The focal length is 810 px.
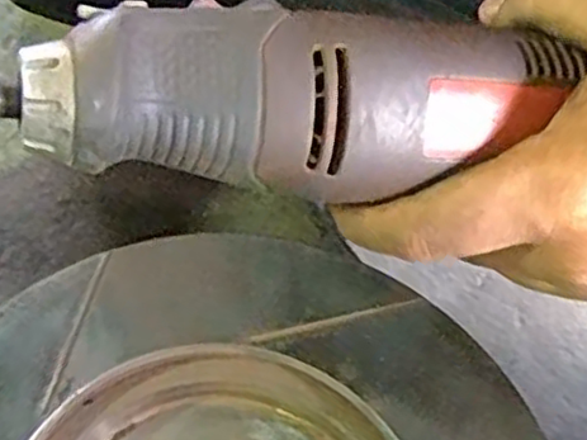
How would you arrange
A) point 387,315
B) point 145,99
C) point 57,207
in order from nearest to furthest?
1. point 145,99
2. point 387,315
3. point 57,207

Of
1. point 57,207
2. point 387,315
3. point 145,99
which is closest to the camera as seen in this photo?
point 145,99

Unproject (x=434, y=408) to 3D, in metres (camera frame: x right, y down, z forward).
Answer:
(0.052, 0.070, 0.299)

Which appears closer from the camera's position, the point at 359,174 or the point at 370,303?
the point at 359,174

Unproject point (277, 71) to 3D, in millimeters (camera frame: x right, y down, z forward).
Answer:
(-4, -35, 197)

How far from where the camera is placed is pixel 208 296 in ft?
1.05

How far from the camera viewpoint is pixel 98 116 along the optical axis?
7.20 inches

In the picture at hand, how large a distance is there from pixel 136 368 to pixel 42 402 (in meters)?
0.04

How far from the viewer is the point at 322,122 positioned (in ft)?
0.66

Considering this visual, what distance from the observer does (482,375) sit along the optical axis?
0.997 feet

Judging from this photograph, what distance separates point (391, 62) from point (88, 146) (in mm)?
76

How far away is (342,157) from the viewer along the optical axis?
203mm

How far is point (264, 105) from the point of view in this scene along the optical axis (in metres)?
0.20

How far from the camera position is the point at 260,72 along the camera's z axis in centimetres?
19.7

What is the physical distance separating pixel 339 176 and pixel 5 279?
226 mm

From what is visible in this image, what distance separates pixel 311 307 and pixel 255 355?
0.03 metres

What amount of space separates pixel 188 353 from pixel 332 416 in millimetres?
61

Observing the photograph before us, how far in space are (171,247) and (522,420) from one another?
151 mm

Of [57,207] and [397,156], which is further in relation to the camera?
[57,207]

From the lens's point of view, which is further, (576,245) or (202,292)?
(202,292)

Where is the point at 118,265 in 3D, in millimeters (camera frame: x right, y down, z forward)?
(-71, 19, 325)

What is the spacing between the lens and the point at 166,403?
331 millimetres

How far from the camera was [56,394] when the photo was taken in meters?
0.30
